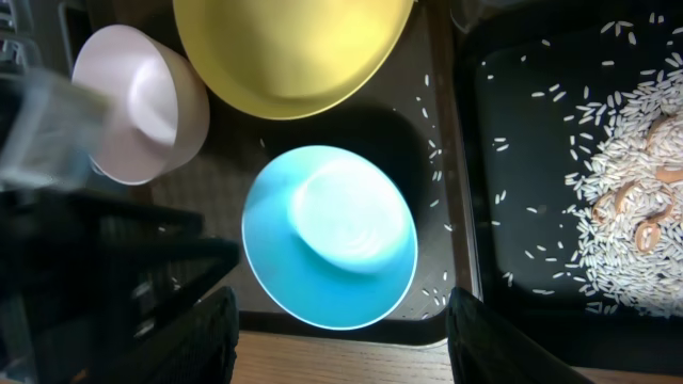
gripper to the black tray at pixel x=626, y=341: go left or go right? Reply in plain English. Right, I think.
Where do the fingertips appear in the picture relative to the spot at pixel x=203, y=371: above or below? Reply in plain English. In the picture, the fingertips are above the spot at pixel x=203, y=371.
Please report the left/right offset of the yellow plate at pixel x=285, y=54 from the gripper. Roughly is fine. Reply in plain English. About 0.04 m to the left.
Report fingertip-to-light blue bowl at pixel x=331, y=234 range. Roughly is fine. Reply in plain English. My estimate: 0.17 m.
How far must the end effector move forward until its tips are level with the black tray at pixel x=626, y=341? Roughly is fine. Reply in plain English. The black tray at pixel x=626, y=341: 0.07 m.
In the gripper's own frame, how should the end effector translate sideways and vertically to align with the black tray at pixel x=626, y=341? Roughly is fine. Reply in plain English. It's 0.16 m to the right and 0.09 m down.
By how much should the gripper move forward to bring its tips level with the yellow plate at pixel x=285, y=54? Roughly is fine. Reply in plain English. The yellow plate at pixel x=285, y=54 is 0.20 m ahead.
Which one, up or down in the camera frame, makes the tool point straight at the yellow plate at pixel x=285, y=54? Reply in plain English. Up, as the camera sees it.
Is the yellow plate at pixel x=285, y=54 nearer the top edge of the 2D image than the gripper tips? Yes.
